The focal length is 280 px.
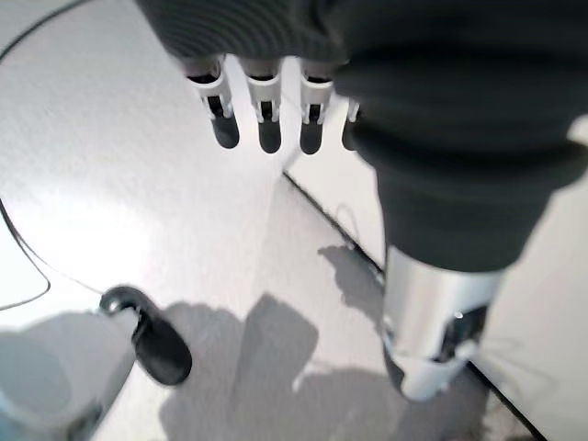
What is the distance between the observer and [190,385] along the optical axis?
1.531 ft

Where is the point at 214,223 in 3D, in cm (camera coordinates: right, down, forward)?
(-14.4, -3.5, 54.3)

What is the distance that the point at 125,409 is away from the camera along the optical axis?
0.434 m

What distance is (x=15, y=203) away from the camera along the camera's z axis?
46.1cm

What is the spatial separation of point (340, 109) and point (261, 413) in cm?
49.8

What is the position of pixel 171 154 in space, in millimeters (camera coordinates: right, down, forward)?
(-230, -170, 553)

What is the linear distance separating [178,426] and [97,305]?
23.3cm

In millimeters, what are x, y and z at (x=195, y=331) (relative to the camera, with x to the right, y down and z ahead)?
(-163, 155, 488)

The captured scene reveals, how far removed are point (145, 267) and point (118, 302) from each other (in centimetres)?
7.5

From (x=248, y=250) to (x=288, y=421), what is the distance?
12.22 inches

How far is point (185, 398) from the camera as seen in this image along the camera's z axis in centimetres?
46.0

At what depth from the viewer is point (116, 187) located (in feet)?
1.673

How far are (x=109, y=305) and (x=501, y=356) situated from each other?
0.641 m

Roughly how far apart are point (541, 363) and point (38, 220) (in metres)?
0.819

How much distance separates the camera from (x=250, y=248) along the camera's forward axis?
0.549m

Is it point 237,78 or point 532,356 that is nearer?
point 532,356

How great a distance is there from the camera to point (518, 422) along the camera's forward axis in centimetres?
57.2

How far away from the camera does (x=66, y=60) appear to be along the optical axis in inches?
21.18

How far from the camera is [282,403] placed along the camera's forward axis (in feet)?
1.617
